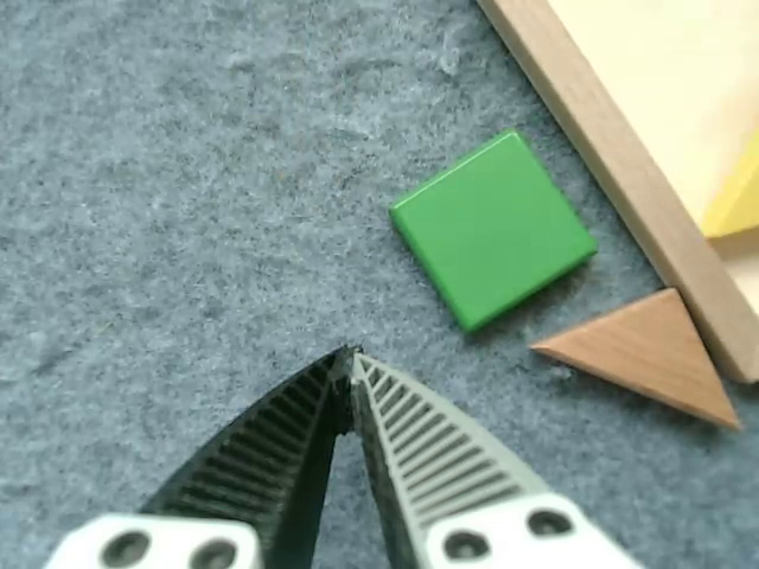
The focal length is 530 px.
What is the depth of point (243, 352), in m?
0.14
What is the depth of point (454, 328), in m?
0.13
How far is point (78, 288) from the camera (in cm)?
14.1
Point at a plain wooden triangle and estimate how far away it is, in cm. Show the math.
Location: (646, 356)
Opposite edges: (633, 390), (673, 290)
Apparent span = sqrt((673 - 633)^2 + (390 - 290)^2) = 108 px
Physical span ≈ 2.4 cm
Depth = focal length * physical span / apparent span = 530 * 2.4 / 108 = 11.8 cm
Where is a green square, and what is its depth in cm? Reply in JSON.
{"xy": [491, 227], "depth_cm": 12.2}
